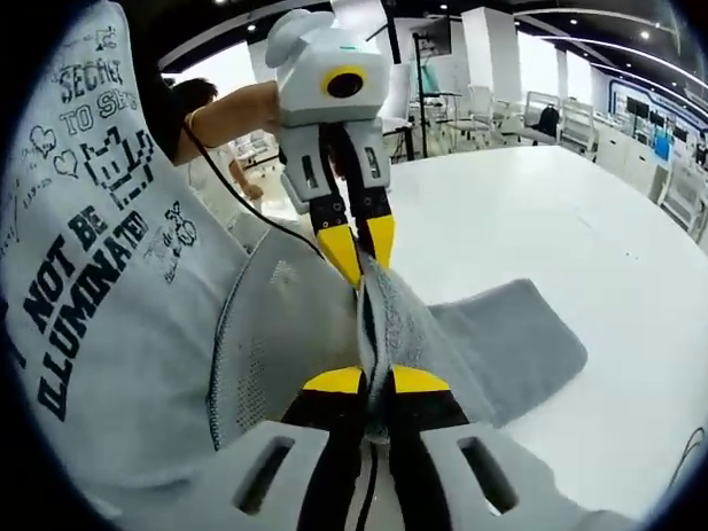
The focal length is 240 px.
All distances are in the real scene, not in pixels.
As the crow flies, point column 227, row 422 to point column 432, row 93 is 86.0 inches.
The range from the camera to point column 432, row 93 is 60.4 inches.
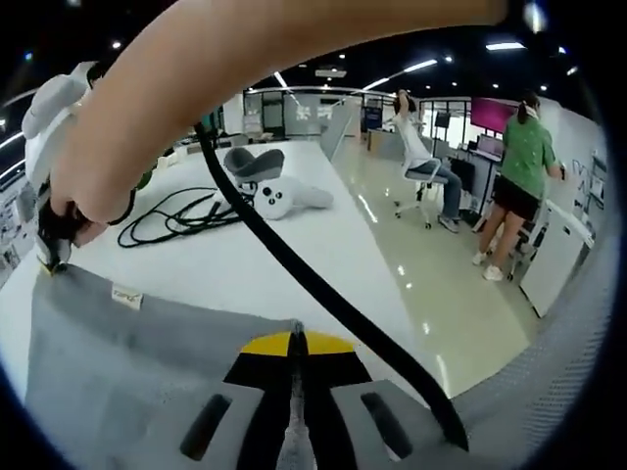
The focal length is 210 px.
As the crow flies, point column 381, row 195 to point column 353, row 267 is 103.2 inches.
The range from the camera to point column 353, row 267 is 9.3 inches.
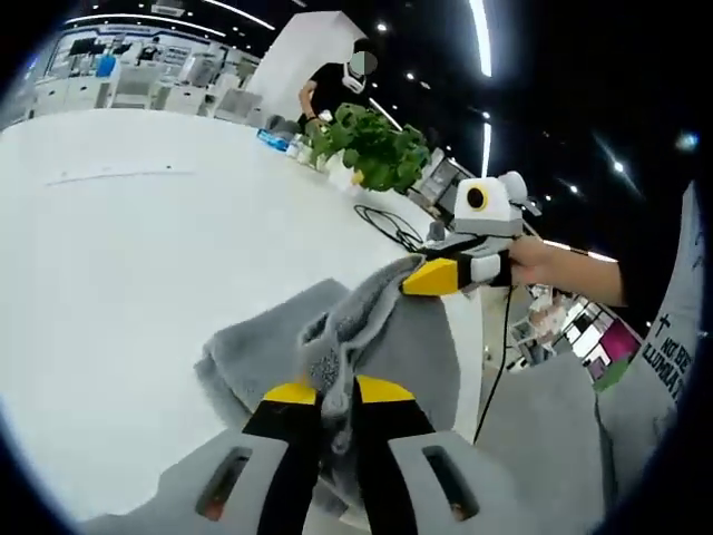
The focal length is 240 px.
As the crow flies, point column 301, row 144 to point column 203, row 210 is 22.0 inches.
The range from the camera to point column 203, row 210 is 10.2 inches.
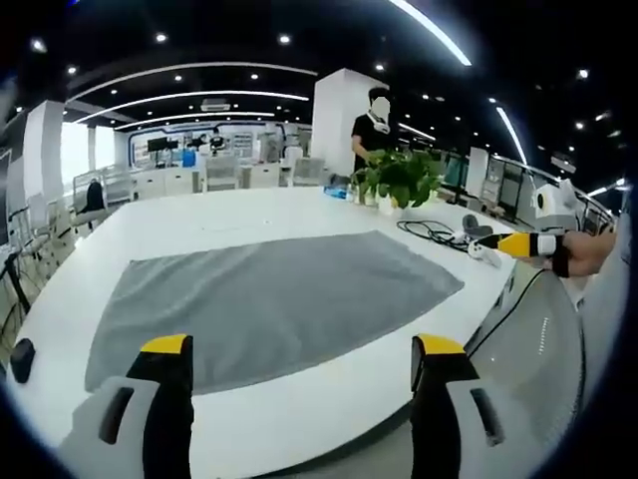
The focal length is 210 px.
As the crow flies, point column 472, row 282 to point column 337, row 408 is 17.6 inches.
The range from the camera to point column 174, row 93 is 132.5 inches.
